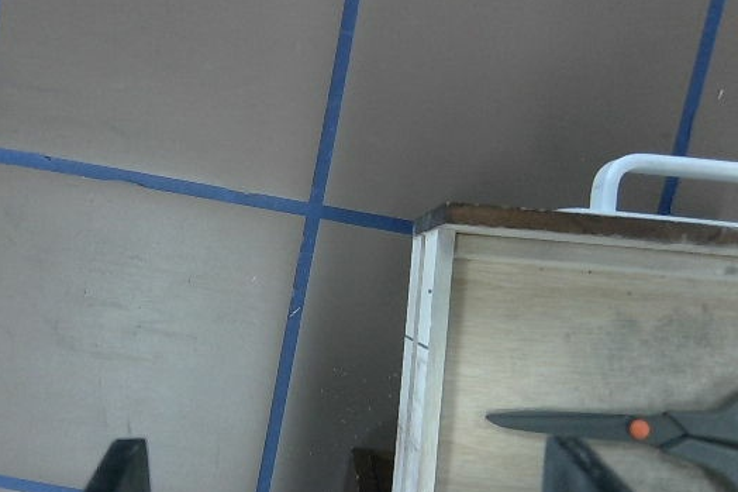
**Question:** Estimate the straight-line distance from the gripper tips to the white bar handle. [cm] Reply in plain English.
**Answer:** The white bar handle is located 27.4 centimetres from the end effector's fingertips.

